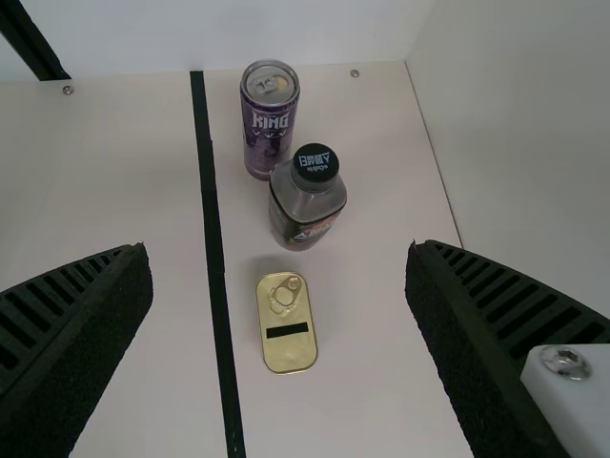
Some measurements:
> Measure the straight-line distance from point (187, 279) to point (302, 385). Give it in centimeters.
I get 17.6 cm.
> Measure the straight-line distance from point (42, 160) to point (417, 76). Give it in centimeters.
I get 51.7 cm.
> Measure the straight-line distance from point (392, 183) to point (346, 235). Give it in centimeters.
I get 10.0 cm.
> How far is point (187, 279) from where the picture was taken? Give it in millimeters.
I'd say 430 mm.
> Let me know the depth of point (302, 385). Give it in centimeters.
Approximately 40.7 cm.
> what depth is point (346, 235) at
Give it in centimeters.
Estimated at 47.1 cm.
